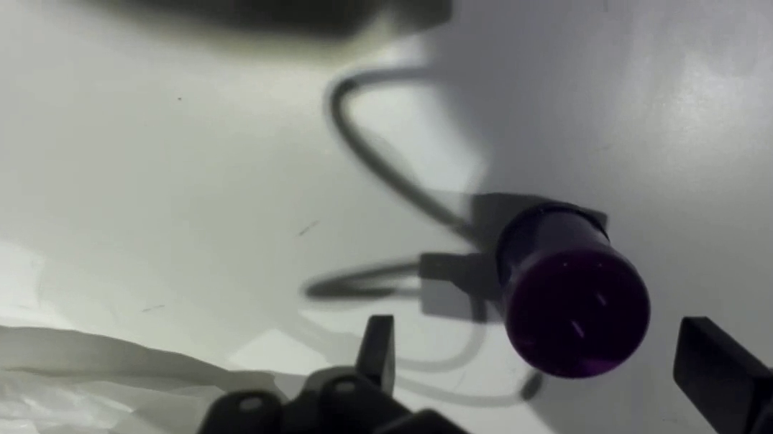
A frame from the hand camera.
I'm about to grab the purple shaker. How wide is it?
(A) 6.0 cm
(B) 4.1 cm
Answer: (B) 4.1 cm
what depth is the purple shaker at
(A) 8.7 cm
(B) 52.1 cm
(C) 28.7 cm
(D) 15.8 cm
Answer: (D) 15.8 cm
